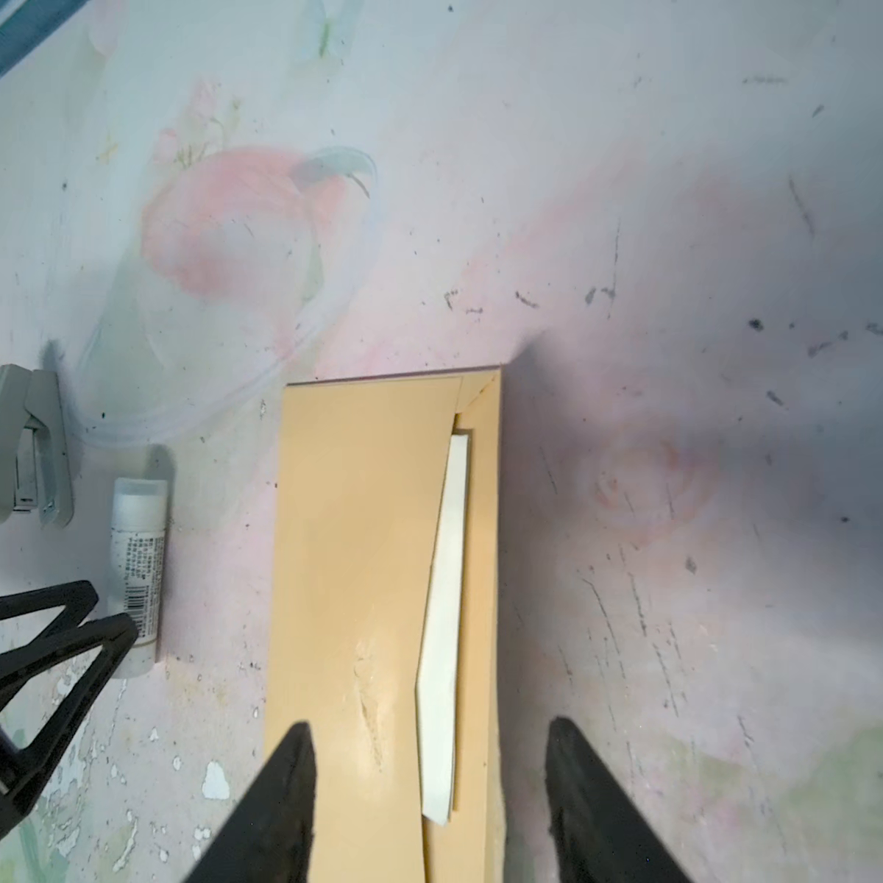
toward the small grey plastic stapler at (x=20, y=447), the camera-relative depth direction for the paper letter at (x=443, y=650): farther
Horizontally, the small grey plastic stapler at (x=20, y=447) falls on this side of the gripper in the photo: left
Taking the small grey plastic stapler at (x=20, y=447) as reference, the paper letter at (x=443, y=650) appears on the right side in the photo.
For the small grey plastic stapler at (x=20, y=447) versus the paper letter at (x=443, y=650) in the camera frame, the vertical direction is up.
